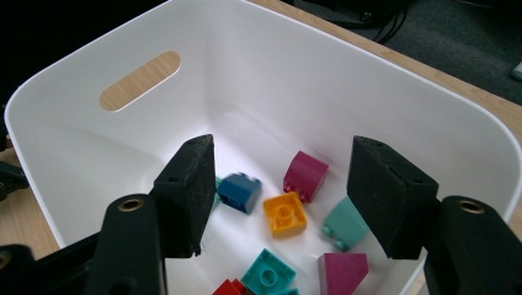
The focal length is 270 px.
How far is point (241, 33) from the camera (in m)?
0.237
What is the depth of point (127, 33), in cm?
21.1
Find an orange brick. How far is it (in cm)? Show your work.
Location: (285, 214)
Opposite edges: (278, 196), (291, 234)
Size in pixels = sqrt((291 - 278)^2 + (234 - 196)^2) = 40 px
Physical size: about 3.6 cm
Distance = focal length * physical size / size in pixels = 270 * 3.6 / 40 = 24.3 cm
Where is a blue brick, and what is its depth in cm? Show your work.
Location: (241, 192)
Opposite edges: (220, 181), (256, 199)
Size in pixels = sqrt((256 - 220)^2 + (199 - 181)^2) = 40 px
Physical size: about 3.9 cm
Distance = focal length * physical size / size in pixels = 270 * 3.9 / 40 = 26.3 cm
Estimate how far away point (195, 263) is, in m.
0.241
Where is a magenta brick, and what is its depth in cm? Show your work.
Location: (305, 173)
Opposite edges: (288, 168), (320, 186)
Size in pixels = sqrt((320 - 288)^2 + (186 - 168)^2) = 37 px
Physical size: about 3.4 cm
Distance = focal length * physical size / size in pixels = 270 * 3.4 / 37 = 24.8 cm
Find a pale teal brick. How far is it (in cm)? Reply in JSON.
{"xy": [345, 225], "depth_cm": 23.2}
